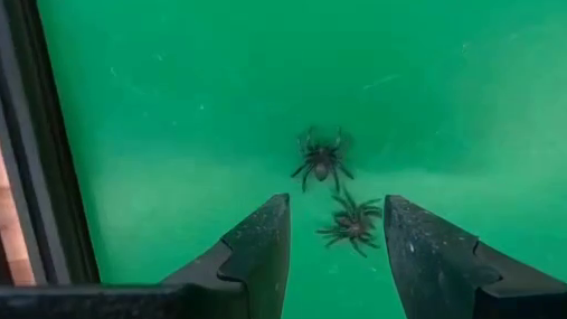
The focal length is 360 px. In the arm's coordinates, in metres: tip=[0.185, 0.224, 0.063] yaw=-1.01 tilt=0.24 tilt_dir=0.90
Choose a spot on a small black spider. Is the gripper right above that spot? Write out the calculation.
Small black spider: pixel (352, 226)
Where the gripper would land: (337, 167)
Gap right in the picture: about 0.008 m
Gap up in the picture: about -0.031 m
Picture right, in the arm's axes = (cos(yaw), sin(yaw)) = (cos(-1.01), sin(-1.01)) = (0.532, -0.847)
Picture up, in the arm's axes = (-sin(yaw), cos(yaw)) = (0.847, 0.532)
Move = gap right * picture right + gap up * picture up = 0.008 * (0.532, -0.847) + (-0.031) * (0.847, 0.532) = (-0.022, -0.023) m
Target = tip + move = (0.185, 0.224) + (-0.022, -0.023) = (0.163, 0.201) m
Length of the move = sqrt((-0.022)^2 + (-0.023)^2) = 0.032 m
Lined up (within 0.02 m)? 0.032 >= 0.02, so no
